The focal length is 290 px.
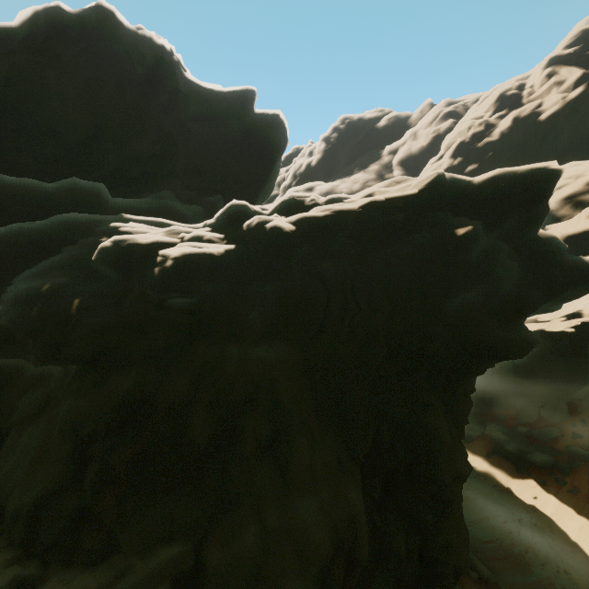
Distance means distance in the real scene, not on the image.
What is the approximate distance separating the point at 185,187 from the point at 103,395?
32532mm

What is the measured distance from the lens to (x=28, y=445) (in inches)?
318

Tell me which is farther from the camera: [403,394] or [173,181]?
[173,181]

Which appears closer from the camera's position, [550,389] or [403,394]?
[403,394]

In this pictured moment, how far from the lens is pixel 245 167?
40.0m

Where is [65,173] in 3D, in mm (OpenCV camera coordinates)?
(-21744, -11506, 28000)

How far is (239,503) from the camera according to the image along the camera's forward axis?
761 cm

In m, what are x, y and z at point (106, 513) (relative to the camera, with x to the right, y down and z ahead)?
(-4.55, 5.29, 7.12)

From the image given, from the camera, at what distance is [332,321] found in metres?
12.1

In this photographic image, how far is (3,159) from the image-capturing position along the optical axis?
25422mm

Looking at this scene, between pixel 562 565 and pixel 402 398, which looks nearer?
pixel 402 398

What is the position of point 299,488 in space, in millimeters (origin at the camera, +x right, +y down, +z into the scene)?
(139, 5319, 8086)

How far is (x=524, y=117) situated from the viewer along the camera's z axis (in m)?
43.7

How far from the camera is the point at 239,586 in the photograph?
21.2ft

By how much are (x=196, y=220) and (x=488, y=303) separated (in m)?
24.8

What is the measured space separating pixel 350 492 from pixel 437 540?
3.90 m

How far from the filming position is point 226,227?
13.0 m

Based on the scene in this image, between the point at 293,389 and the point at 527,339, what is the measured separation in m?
8.18

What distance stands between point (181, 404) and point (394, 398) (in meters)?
7.13

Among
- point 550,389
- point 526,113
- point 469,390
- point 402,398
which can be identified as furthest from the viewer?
point 526,113

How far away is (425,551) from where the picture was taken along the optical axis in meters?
9.46

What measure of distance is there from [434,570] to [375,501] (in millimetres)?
3076

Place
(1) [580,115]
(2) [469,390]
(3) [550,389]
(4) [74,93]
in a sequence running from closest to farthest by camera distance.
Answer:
(2) [469,390]
(3) [550,389]
(4) [74,93]
(1) [580,115]
